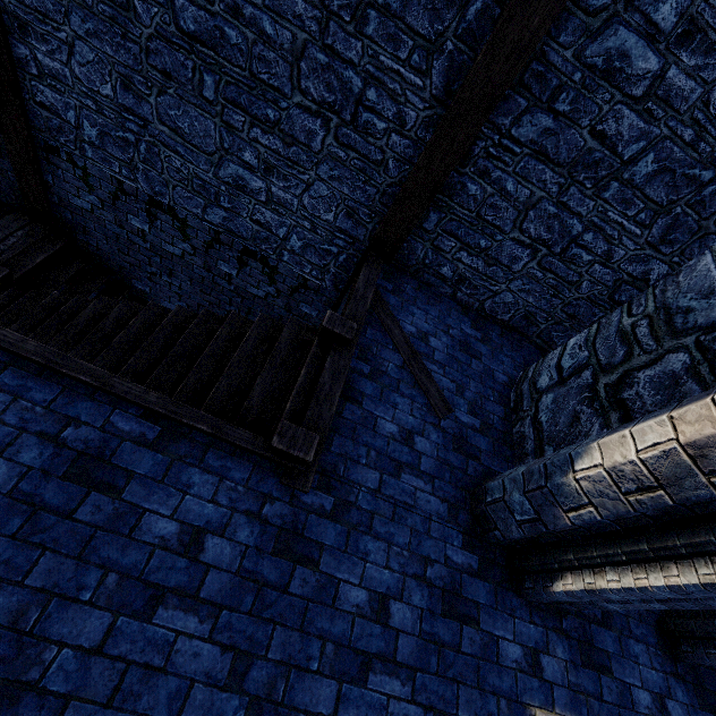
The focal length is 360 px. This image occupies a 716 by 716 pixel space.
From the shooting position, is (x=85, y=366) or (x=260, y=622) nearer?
(x=260, y=622)

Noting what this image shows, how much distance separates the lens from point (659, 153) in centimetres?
362

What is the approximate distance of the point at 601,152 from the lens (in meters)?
3.73

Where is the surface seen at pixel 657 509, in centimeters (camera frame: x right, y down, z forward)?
(196, 99, 236)

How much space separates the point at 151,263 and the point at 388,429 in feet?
17.6

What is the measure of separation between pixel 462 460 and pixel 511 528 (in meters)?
0.82

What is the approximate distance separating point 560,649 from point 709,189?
15.6ft

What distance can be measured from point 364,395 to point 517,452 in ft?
6.47

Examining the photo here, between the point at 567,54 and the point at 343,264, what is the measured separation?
3.34 metres

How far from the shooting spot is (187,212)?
5447 millimetres

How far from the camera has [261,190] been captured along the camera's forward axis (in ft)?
16.1

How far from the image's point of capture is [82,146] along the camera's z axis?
504cm

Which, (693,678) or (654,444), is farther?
(693,678)

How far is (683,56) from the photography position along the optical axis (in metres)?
3.09

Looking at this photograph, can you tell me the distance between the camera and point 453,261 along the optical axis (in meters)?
5.03

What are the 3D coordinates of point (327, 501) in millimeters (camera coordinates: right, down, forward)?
(-252, 1209, 3063)

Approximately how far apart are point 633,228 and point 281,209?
4385 millimetres

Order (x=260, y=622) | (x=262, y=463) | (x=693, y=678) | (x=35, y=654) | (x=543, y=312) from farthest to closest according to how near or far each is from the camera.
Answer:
(x=543, y=312), (x=693, y=678), (x=262, y=463), (x=260, y=622), (x=35, y=654)

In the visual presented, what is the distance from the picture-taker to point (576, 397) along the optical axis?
12.5 ft

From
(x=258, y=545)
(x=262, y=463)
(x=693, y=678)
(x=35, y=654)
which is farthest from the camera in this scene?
(x=693, y=678)

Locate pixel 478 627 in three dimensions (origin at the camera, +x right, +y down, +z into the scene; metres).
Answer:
(1.01, 2.25, 3.04)

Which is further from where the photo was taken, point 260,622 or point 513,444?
point 513,444

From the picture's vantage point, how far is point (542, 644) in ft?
10.5
